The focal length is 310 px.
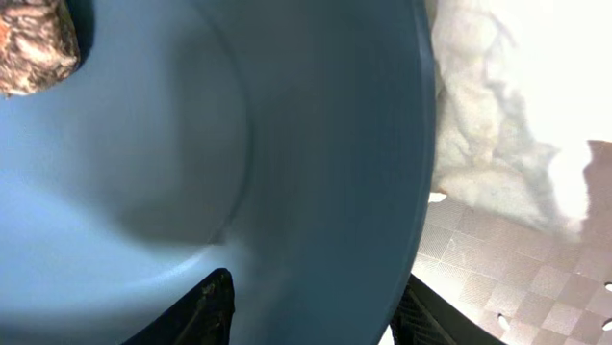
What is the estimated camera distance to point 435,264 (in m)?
0.117

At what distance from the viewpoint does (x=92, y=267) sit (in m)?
0.111

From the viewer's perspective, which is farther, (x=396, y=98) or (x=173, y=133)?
(x=173, y=133)

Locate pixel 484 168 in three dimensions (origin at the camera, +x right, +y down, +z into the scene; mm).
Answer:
(63, -2, 109)

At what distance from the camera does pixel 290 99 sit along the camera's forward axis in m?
0.092

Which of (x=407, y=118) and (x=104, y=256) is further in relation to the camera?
(x=104, y=256)

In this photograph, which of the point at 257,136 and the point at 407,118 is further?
the point at 257,136

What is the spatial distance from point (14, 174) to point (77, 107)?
0.031 meters

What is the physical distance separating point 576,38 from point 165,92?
5.09 inches

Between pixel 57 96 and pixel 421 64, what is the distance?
0.105m

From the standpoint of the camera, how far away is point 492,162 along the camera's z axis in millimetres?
109

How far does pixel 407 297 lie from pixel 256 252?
0.048m

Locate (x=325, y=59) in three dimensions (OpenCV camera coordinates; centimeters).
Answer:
(0.5, -3.0, 8.3)

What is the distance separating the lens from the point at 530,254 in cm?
11.6

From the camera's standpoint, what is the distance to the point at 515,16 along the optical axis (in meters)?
0.099

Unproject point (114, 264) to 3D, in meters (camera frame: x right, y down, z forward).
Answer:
(-0.068, 0.033, 0.111)

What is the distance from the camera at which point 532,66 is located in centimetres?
10.1

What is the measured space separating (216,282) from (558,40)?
0.125 meters

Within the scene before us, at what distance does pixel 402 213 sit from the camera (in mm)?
72

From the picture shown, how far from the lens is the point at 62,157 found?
10.1 centimetres
